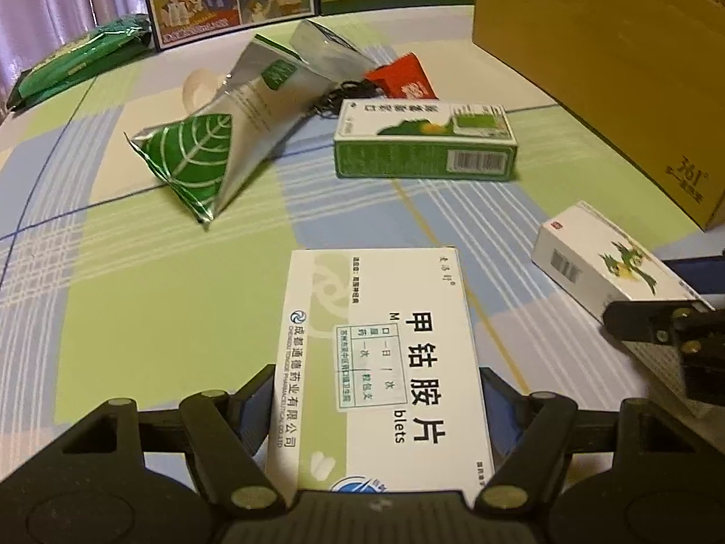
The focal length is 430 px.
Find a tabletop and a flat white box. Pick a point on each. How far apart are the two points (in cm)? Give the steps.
Tabletop: pixel (96, 271), depth ≈ 22.1 cm
Flat white box: pixel (384, 363), depth ≈ 14.0 cm
Gap in the image plane ≈ 17.7 cm
Depth gap = 22.1 − 14.0 = 8.1 cm
Total distance = √(gap in the image plane² + depth gap²) = √(17.7² + 8.1²) = 19.5 cm
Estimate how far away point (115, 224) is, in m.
0.248
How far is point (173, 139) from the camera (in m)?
0.238
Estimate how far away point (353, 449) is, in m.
0.121
